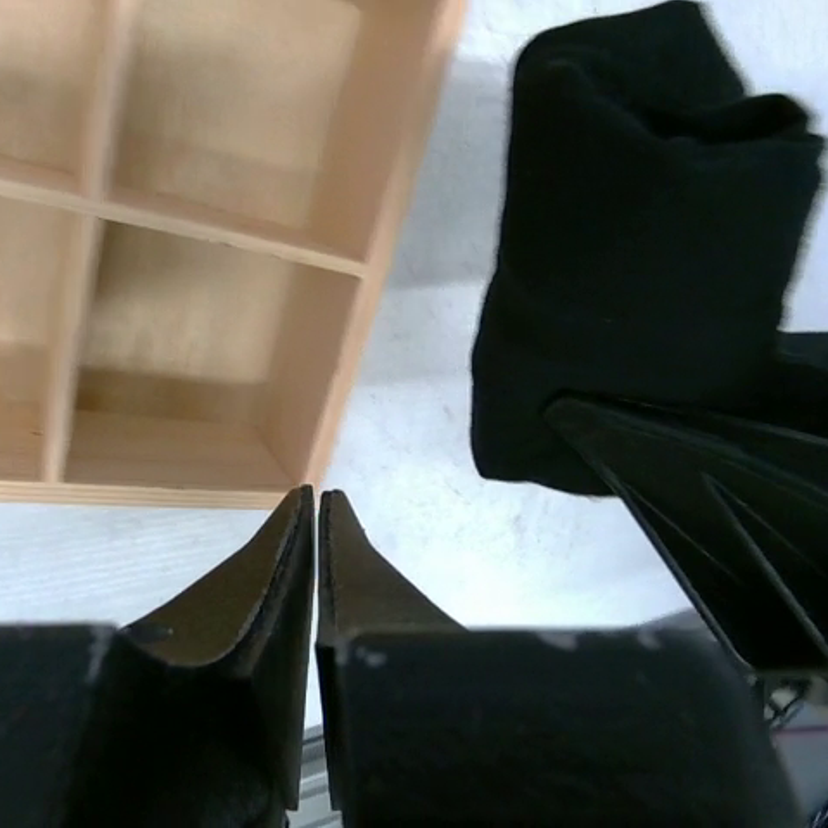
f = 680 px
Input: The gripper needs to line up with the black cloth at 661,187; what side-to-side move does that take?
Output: right 57 mm
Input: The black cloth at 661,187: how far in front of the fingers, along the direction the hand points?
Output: ~21 mm
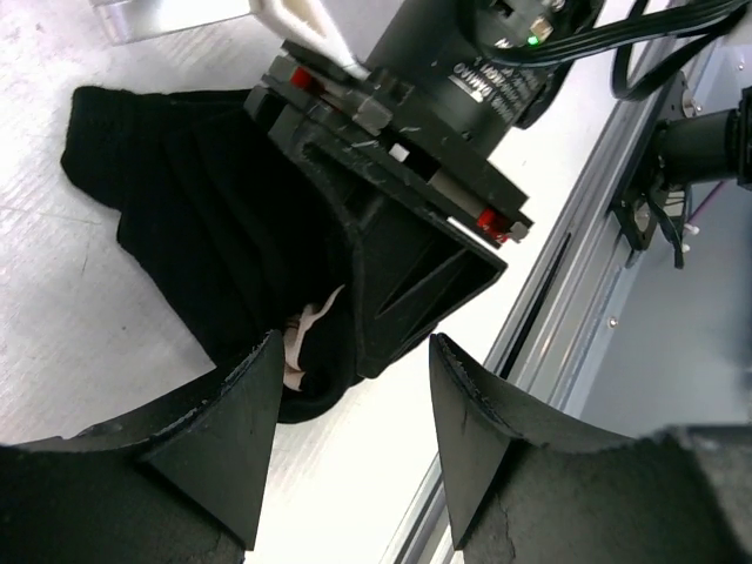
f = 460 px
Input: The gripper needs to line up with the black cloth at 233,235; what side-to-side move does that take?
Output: left 52 mm
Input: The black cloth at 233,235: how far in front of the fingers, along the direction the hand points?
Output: ~52 mm
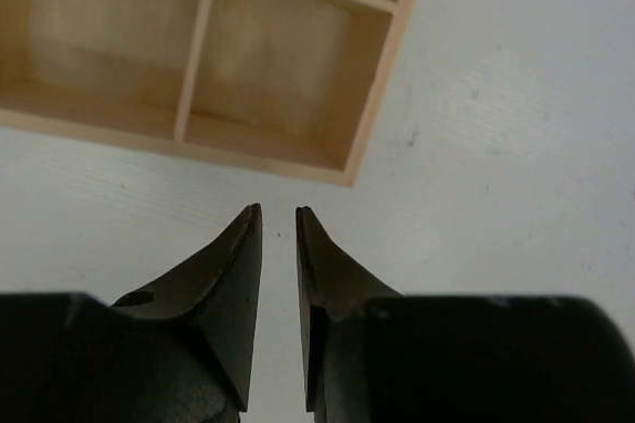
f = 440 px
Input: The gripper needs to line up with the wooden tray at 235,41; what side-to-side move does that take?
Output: left 26 mm
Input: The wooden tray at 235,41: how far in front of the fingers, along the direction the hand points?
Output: ~101 mm
